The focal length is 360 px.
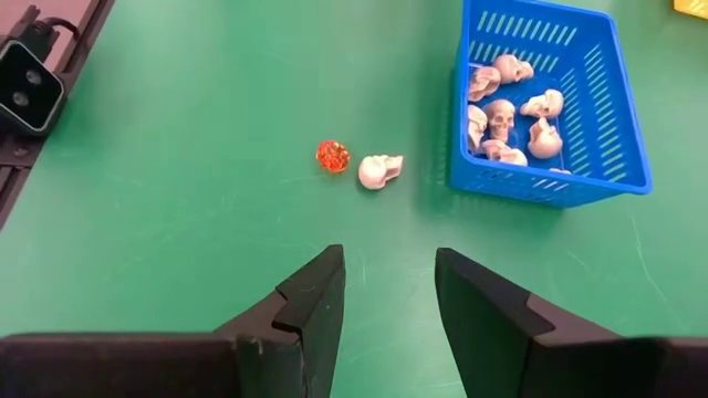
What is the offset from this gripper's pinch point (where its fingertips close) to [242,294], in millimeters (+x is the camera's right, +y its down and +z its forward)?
(-79, 38, 105)

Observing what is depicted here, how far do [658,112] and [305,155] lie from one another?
30.9 cm

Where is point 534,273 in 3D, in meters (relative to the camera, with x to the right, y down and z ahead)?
(0.119, 0.049, 0.238)

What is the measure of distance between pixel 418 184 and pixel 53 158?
0.830 ft

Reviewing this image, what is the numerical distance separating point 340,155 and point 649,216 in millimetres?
236

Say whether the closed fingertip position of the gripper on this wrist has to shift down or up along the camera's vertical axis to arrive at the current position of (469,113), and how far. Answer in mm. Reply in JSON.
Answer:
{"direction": "up", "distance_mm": 82}

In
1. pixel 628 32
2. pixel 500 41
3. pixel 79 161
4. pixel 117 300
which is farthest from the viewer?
pixel 628 32

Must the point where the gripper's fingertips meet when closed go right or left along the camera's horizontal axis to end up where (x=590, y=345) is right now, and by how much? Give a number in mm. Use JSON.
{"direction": "right", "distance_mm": 19}

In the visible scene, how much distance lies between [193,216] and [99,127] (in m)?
0.103

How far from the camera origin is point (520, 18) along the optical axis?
264 millimetres

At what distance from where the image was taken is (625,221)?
0.261 metres

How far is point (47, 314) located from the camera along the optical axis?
7.85 inches

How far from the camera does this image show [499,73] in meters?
0.277

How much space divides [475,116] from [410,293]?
13.5 centimetres

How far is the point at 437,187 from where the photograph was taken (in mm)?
259

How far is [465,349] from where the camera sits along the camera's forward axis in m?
0.082

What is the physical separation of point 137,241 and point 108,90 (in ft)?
0.425

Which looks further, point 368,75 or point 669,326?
point 368,75

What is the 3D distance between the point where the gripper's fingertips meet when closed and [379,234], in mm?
130

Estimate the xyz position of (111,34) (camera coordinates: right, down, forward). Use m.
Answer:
(-0.203, -0.137, 0.291)

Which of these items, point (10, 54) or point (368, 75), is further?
point (368, 75)

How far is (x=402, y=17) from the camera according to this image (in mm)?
330

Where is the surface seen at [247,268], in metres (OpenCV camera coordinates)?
(-0.068, 0.042, 0.221)

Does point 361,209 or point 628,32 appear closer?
point 361,209

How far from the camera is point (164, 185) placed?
0.788ft

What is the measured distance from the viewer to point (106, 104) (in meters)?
0.263

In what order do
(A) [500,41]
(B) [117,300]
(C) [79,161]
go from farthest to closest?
(A) [500,41] > (C) [79,161] > (B) [117,300]
